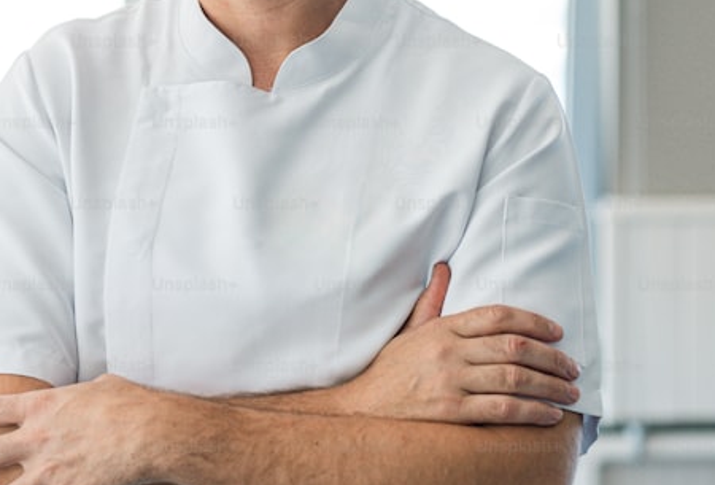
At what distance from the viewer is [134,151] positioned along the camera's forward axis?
1.27m

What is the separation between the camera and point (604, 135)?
3560mm

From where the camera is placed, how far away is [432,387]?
122 centimetres

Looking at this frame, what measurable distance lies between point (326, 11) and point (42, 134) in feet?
0.83

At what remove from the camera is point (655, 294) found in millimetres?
3491

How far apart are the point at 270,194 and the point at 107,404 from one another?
212 millimetres

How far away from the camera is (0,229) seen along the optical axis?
49.7 inches

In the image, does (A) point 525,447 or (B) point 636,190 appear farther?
(B) point 636,190

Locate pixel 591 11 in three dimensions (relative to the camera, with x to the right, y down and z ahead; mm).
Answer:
(510, -503, 3544)

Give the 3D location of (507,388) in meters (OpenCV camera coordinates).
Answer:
(0.11, 0.11, 1.22)

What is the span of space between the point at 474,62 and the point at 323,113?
129 mm

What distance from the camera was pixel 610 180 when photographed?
357 cm

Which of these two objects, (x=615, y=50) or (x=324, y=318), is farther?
(x=615, y=50)

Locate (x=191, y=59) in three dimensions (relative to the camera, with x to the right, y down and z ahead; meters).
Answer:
(-0.14, -0.15, 1.31)

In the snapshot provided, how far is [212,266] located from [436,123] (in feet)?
0.69

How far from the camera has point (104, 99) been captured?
1.30 metres

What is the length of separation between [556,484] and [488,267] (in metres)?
0.17

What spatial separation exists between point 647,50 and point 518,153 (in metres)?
2.33

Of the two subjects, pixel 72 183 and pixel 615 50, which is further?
pixel 615 50

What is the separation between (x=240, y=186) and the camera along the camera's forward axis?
4.19ft

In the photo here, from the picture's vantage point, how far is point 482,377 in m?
1.22
